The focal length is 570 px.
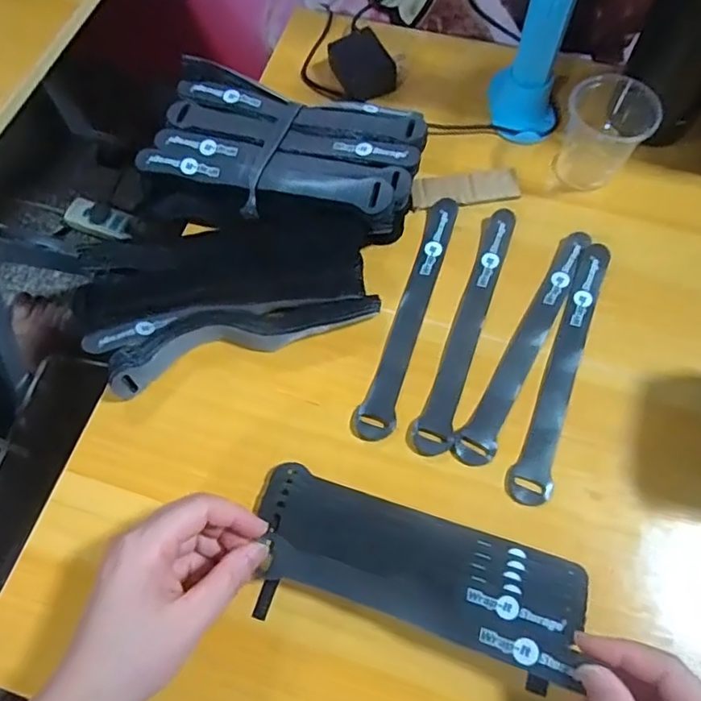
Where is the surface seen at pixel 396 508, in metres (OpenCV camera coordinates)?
(0.029, 0.100, 0.363)

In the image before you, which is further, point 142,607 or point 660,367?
point 660,367

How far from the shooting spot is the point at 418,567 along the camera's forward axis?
0.34 metres

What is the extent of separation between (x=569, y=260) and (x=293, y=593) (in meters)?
0.31

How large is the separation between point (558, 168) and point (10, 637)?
0.53 m

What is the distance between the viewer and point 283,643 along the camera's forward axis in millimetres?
338

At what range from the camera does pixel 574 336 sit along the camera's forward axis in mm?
419

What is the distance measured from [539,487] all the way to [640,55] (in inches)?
14.47

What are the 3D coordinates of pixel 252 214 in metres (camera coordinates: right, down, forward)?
(-0.075, -0.105, 0.441)

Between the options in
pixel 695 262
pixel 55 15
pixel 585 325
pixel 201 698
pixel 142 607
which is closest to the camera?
pixel 142 607

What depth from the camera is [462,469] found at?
0.37 metres

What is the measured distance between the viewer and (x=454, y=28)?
60.6cm

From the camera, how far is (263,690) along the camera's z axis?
12.99 inches

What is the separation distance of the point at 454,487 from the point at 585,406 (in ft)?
0.36

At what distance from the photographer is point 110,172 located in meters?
1.22

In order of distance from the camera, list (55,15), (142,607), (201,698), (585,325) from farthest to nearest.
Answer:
1. (55,15)
2. (585,325)
3. (201,698)
4. (142,607)

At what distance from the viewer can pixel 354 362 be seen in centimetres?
41.1

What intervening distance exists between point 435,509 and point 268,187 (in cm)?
26.3

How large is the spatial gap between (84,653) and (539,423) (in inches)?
11.66

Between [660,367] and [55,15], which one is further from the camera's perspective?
[55,15]

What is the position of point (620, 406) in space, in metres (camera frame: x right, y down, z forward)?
(0.185, 0.038, 0.392)

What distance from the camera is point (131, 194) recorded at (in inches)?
46.49

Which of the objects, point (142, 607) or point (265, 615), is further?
point (265, 615)
